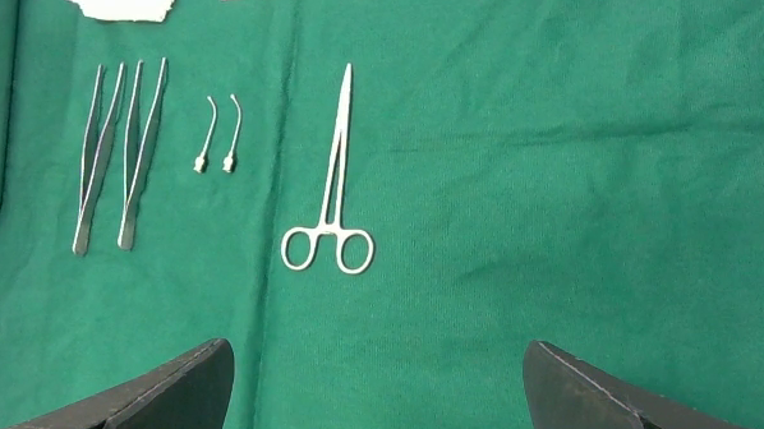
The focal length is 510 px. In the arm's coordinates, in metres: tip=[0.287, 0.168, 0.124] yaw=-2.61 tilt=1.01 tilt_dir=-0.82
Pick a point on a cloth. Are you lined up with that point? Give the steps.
Cloth: pixel (569, 142)
Spot straight below the gripper: (449, 340)
Offset right in the image ≈ 0.063 m
Offset up in the image ≈ 0.102 m
Image right, in the arm's axes = (cos(yaw), sin(yaw)) = (cos(-2.61), sin(-2.61)) = (-0.862, -0.507)
Image up, in the arm's axes = (-sin(yaw), cos(yaw)) = (0.507, -0.862)
Move = offset right * image right + offset up * image up = 0.063 * (-0.862, -0.507) + 0.102 * (0.507, -0.862) = (-0.003, -0.120) m
Goal = tip + move = (0.287, 0.168) + (-0.003, -0.120) = (0.284, 0.048) m
Length of the move = sqrt((-0.003)^2 + (-0.120)^2) = 0.120 m
Lined up (within 0.02 m)? 0.120 >= 0.02, so no
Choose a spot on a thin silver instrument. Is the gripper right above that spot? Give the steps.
Thin silver instrument: pixel (327, 227)
Spot straight below the gripper: (449, 340)
Offset right in the image ≈ -0.070 m
Offset up in the image ≈ 0.064 m
Image right, in the arm's axes = (cos(yaw), sin(yaw)) = (cos(-2.61), sin(-2.61)) = (-0.862, -0.507)
Image up, in the arm's axes = (-sin(yaw), cos(yaw)) = (0.507, -0.862)
Move = offset right * image right + offset up * image up = -0.070 * (-0.862, -0.507) + 0.064 * (0.507, -0.862) = (0.093, -0.020) m
Goal = tip + move = (0.287, 0.168) + (0.093, -0.020) = (0.380, 0.148) m
Length of the move = sqrt(0.093^2 + (-0.020)^2) = 0.095 m
Lined up (within 0.02 m)? 0.095 >= 0.02, so no
